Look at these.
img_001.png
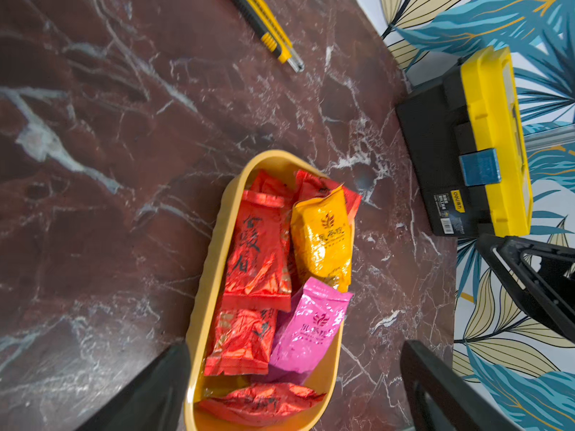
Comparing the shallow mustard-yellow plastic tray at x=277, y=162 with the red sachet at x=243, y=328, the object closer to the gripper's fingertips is the red sachet.
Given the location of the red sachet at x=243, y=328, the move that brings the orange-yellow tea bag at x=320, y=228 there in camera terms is 0.06 m left, 0.07 m down and 0.02 m back.
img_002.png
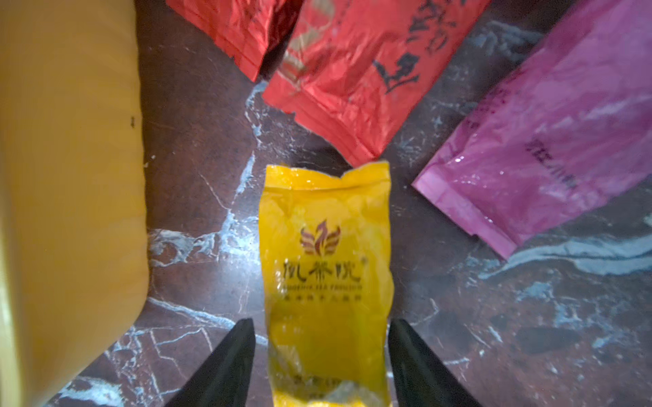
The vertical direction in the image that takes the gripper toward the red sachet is up.
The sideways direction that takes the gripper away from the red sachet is left.
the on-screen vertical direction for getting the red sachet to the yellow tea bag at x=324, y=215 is down
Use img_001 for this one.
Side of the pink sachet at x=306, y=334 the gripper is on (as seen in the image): left
